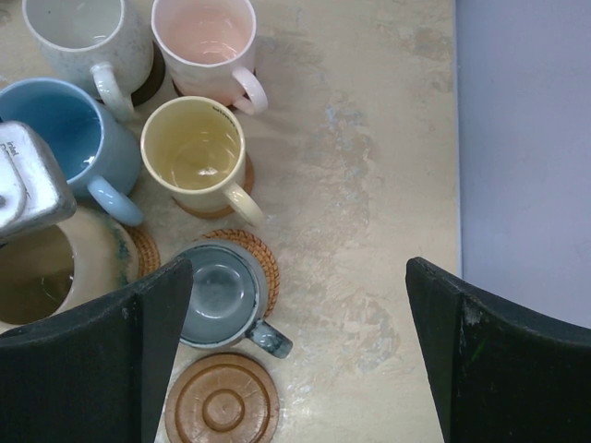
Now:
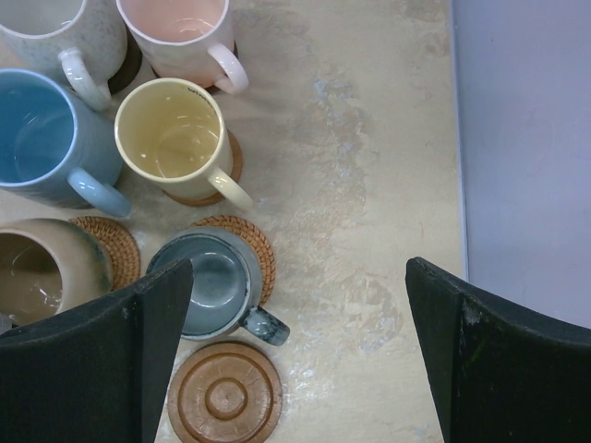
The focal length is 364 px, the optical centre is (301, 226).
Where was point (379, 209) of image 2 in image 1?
[382, 232]
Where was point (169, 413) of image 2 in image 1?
[166, 422]
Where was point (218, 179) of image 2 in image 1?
[234, 194]
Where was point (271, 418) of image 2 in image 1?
[267, 432]
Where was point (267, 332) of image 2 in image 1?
[272, 344]
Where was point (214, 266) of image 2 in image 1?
[220, 278]
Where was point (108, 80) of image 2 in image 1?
[131, 94]
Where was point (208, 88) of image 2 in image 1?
[228, 107]
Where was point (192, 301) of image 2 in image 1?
[196, 310]
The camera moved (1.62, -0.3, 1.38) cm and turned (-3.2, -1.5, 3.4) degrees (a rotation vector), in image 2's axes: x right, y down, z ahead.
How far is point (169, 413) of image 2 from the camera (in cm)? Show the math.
In image 1: (166, 422)
Lens distortion: small
With the camera's turn undone = (166, 422) rotated by (3.2, 1.5, -3.4) degrees = (191, 402)
Shift in x = 191 − 169 = 22 px
Pixels from centre = 191 − 301 = -110 px
Depth = (focal length × move right − pixels from centre × move ahead) ÷ shift = (364 × 1.62 − (-110) × 1.38) ÷ 22 = (589.68 − (-151.8)) ÷ 22 = 741.48 ÷ 22 = 33.7 cm
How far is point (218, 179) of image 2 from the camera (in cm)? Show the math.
In image 1: (234, 194)
Lens distortion: small
With the camera's turn undone = (234, 194) rotated by (3.2, 1.5, -3.4) degrees = (241, 177)
Shift in x = 241 − 218 = 23 px
Pixels from centre = 241 − 301 = -60 px
Depth = (focal length × move right − pixels from centre × move ahead) ÷ shift = (364 × 1.62 − (-60) × 1.38) ÷ 23 = (589.68 − (-82.8)) ÷ 23 = 672.48 ÷ 23 = 29.2 cm
